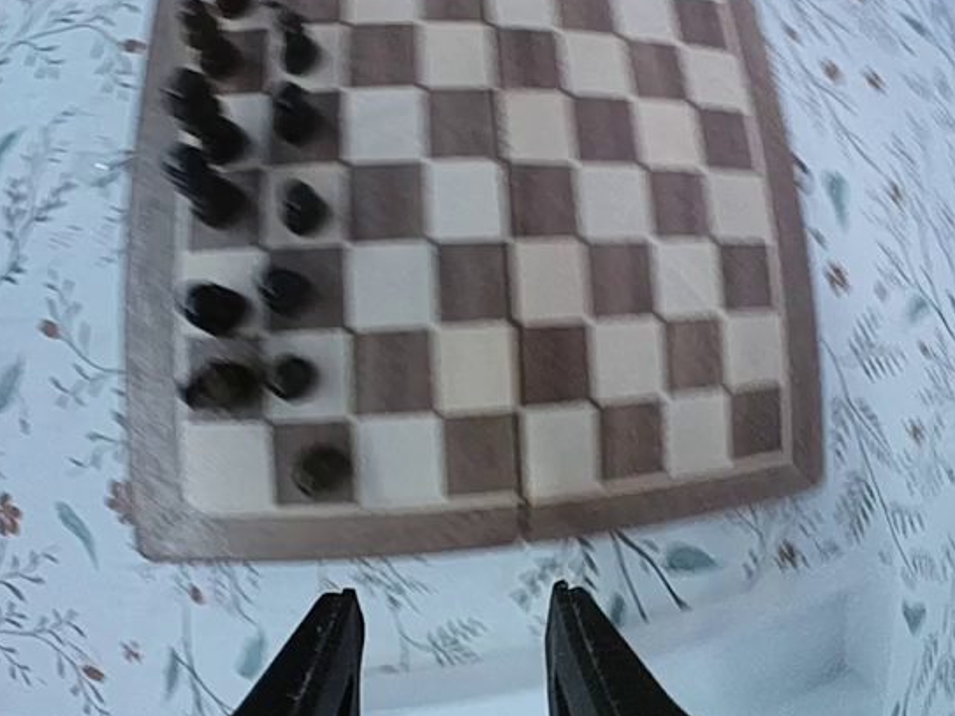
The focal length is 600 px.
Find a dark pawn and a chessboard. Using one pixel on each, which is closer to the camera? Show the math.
Dark pawn: pixel (213, 308), depth ≈ 18.9 cm
Chessboard: pixel (553, 329), depth ≈ 21.5 cm
Compare the depths: 18.9 < 21.5
Answer: dark pawn
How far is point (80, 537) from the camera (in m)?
0.21
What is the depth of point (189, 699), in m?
0.20
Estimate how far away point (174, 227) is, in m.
0.20
